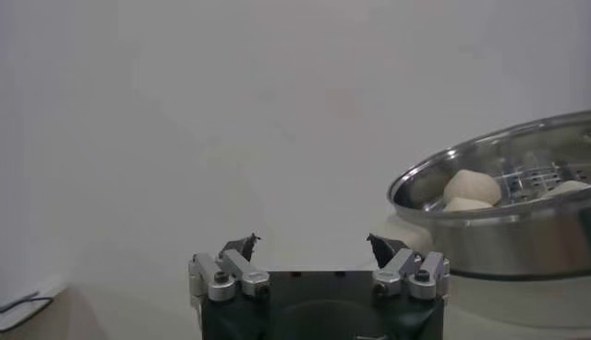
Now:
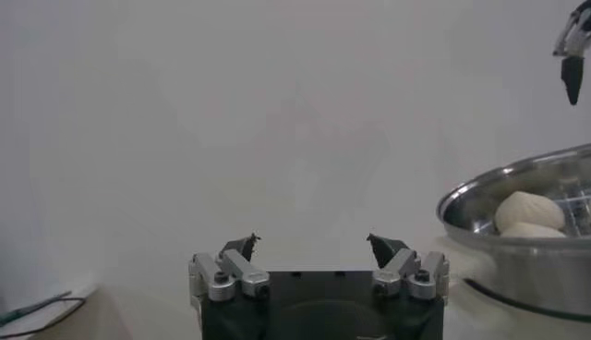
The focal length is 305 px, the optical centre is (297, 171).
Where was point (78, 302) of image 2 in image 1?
[45, 302]
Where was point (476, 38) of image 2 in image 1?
[429, 27]
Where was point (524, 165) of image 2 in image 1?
[467, 147]
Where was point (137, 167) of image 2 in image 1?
[100, 164]
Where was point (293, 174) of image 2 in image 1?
[259, 164]
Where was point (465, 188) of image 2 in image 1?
[415, 170]
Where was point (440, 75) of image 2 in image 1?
[396, 63]
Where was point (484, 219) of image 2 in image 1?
[433, 199]
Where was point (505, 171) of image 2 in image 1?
[450, 153]
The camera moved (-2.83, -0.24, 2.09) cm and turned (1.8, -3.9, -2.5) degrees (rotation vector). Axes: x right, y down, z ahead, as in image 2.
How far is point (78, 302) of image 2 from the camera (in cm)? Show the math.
Match in image 1: (45, 302)
Lens distortion: small
Without the rotation = (45, 302) rotated by (-1.8, 3.9, 2.5) degrees = (70, 296)
Disparity in x = 70 - 78 = -8 px, too small to triangulate
Depth by eye ≈ 52.3 cm
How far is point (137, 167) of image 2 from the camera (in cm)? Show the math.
Match in image 1: (100, 164)
Lens distortion: small
Without the rotation = (100, 164) rotated by (-1.8, 3.9, 2.5) degrees = (129, 166)
Disparity in x = 129 - 137 = -8 px, too small to triangulate
Depth by eye ≈ 60.3 cm
